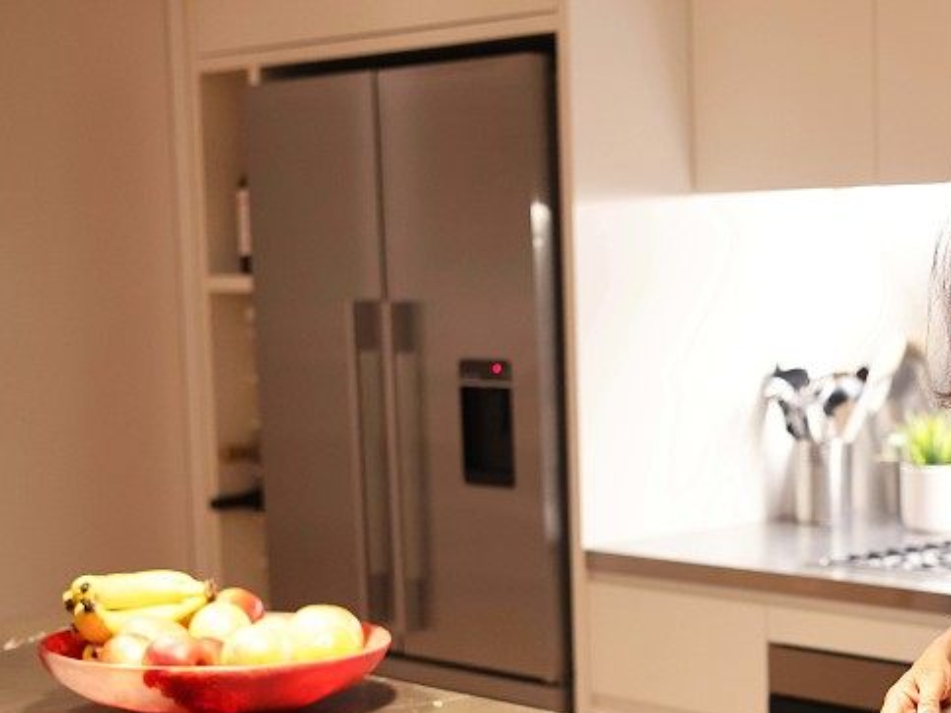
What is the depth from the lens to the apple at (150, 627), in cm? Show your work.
Opposite edges: (119, 623), (187, 633)
Real span across the view ~ 8.8 cm
Span in pixels = sqrt((187 - 119)**2 + (633 - 623)**2) = 69 px
Focal length ~ 1970 px
Distance = focal length * real span / span in pixels = 1970 * 8.8 / 69 = 251.2 cm
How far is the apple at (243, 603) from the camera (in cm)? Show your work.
Opposite edges: (220, 590), (262, 616)
Real span across the view ~ 6.7 cm
Span in pixels = sqrt((262 - 220)**2 + (616 - 590)**2) = 49 px
Distance = focal length * real span / span in pixels = 1970 * 6.7 / 49 = 269.4 cm
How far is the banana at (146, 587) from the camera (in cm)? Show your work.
Opposite edges: (63, 596), (210, 584)
Real span across the view ~ 19.6 cm
Span in pixels = sqrt((210 - 63)**2 + (596 - 584)**2) = 147 px
Distance = focal length * real span / span in pixels = 1970 * 19.6 / 147 = 262.7 cm
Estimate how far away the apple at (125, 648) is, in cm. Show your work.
Opposite edges: (97, 649), (144, 657)
Real span across the view ~ 6.0 cm
Span in pixels = sqrt((144 - 97)**2 + (657 - 649)**2) = 48 px
Distance = focal length * real span / span in pixels = 1970 * 6.0 / 48 = 246.2 cm
